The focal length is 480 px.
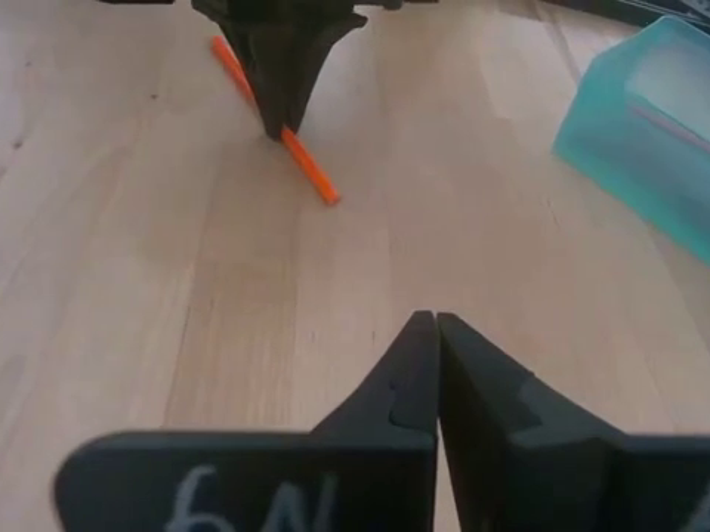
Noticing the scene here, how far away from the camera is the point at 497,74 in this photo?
416 mm

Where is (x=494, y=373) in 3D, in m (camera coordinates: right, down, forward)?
(0.022, 0.017, 0.076)

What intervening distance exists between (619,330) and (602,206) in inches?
4.28

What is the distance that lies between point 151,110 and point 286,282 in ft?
0.476

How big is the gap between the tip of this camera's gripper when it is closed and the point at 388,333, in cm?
12.2

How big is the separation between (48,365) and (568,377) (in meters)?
0.229

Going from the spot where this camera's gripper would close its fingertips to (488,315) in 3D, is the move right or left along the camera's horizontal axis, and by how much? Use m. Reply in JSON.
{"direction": "right", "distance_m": 0.052}

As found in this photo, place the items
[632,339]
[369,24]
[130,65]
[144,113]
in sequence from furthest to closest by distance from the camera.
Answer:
1. [369,24]
2. [130,65]
3. [144,113]
4. [632,339]

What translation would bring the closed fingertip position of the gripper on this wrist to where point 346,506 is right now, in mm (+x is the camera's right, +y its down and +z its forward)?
(-19, -1, -73)

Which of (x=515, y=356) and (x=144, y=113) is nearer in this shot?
(x=515, y=356)

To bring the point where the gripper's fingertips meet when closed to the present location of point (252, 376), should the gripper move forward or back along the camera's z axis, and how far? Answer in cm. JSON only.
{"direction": "forward", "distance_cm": 9.4}

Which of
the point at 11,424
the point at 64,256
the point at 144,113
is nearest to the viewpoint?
the point at 11,424

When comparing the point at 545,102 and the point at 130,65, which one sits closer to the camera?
the point at 130,65

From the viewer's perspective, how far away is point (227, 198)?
0.261 metres

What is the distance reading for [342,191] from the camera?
283 mm

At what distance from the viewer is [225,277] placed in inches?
9.06

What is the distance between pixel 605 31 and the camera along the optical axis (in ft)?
1.769

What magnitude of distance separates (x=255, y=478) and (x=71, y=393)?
0.182 metres

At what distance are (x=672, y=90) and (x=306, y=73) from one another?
356mm

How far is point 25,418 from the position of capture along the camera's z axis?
0.177m

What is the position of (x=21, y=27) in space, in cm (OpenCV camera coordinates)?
(-20.9, -15.0, 31.5)

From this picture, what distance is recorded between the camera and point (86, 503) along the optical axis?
3.6 centimetres

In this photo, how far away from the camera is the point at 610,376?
0.786 feet

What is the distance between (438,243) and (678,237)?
0.601 ft

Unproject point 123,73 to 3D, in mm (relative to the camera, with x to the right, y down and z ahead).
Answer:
(-144, -121, 308)

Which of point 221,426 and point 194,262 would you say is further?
point 194,262

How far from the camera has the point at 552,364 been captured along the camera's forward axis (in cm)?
23.7
